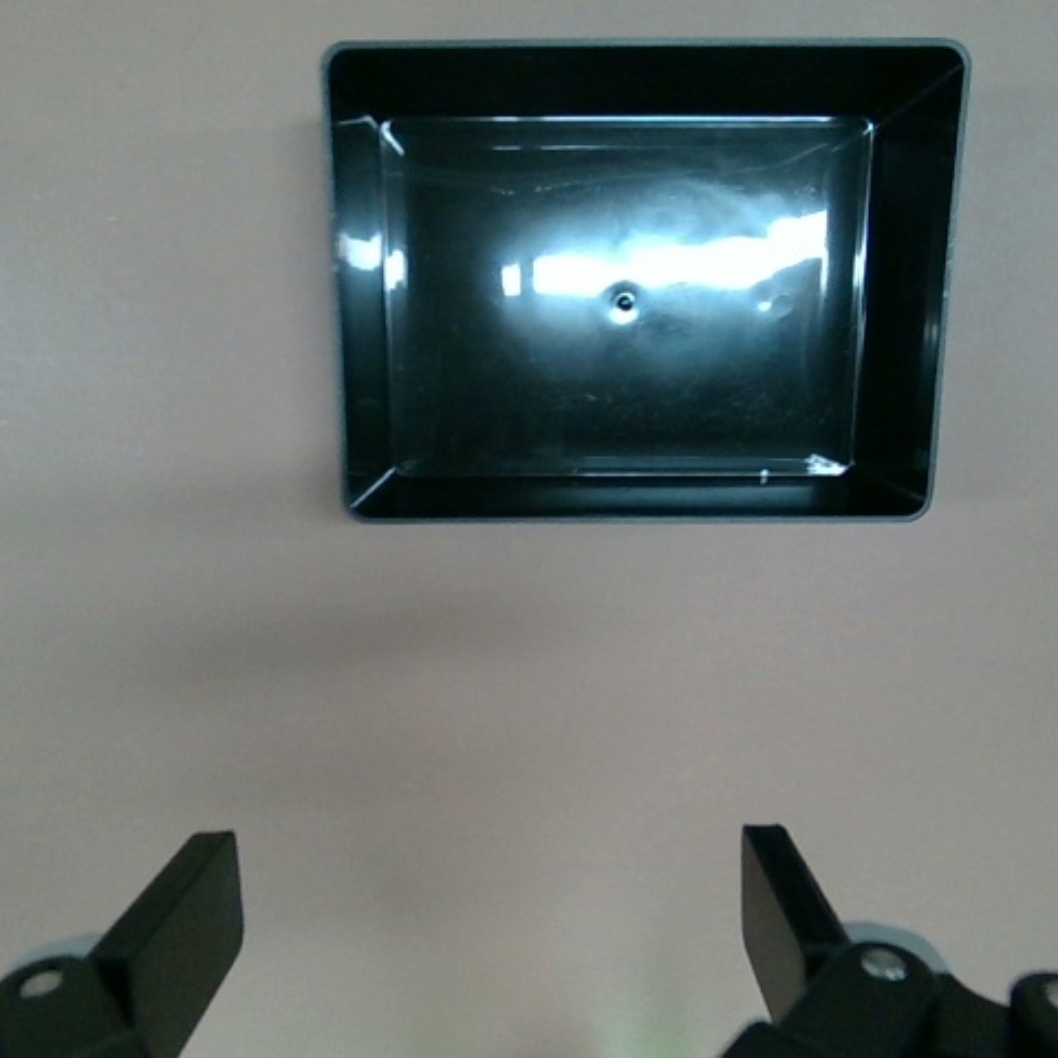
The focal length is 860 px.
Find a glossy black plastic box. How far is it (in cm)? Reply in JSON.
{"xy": [642, 274], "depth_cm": 52.7}
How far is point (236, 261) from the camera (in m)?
0.524
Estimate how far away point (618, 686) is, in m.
0.586
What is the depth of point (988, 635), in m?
0.577
